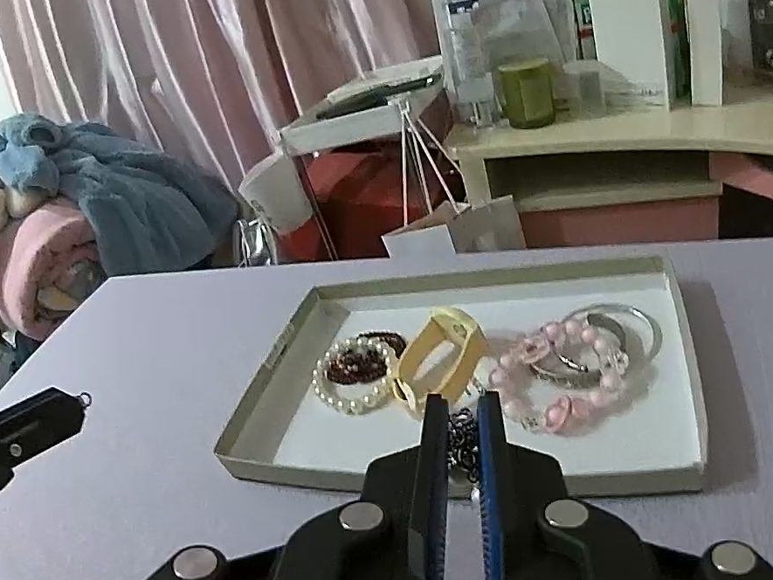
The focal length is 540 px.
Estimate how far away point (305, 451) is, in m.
0.337
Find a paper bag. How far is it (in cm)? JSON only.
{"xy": [490, 225], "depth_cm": 77.8}
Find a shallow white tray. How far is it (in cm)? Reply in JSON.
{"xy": [281, 434], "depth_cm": 35.4}
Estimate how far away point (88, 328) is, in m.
0.568
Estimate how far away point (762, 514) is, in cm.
22.6
